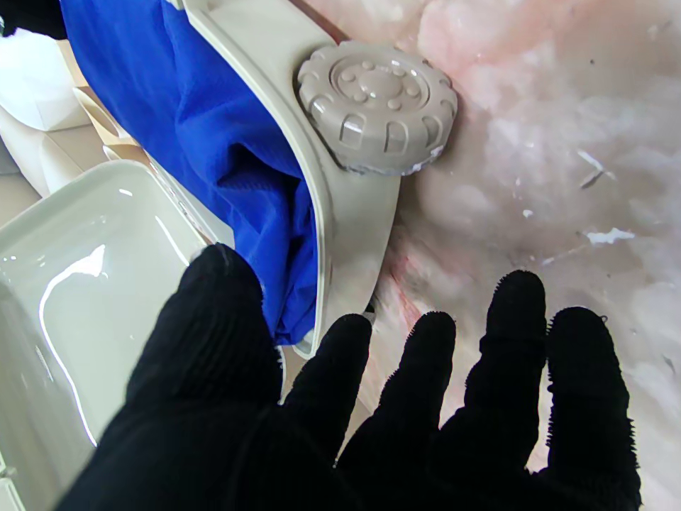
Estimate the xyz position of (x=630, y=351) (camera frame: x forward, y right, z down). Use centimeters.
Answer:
(14.1, 10.8, 3.6)

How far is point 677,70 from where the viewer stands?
9.5cm

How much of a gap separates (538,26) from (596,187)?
52 mm

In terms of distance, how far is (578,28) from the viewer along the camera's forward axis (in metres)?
0.107

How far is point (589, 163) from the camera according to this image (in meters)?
0.122

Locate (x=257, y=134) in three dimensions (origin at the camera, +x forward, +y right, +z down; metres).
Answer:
(0.158, -0.033, -0.049)

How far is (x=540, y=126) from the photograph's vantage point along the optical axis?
128 mm

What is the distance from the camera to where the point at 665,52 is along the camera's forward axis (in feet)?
0.311

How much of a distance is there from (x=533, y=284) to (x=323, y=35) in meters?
0.123

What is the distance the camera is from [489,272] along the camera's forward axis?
7.02 inches

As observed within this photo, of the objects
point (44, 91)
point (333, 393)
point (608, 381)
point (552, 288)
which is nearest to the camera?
point (608, 381)

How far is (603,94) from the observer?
0.110 meters

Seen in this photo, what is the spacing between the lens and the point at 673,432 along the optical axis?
0.143 meters

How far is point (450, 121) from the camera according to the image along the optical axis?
137 millimetres

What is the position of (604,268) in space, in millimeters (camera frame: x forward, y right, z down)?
(134, 93, 5)

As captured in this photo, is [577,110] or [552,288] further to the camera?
[552,288]

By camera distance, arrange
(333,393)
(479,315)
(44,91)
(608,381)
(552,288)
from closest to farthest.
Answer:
(608,381) < (333,393) < (552,288) < (479,315) < (44,91)

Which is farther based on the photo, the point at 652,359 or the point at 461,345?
the point at 461,345

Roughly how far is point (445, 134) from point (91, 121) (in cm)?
79.9

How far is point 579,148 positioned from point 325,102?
0.270ft

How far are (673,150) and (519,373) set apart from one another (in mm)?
74

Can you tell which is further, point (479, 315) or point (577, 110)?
point (479, 315)
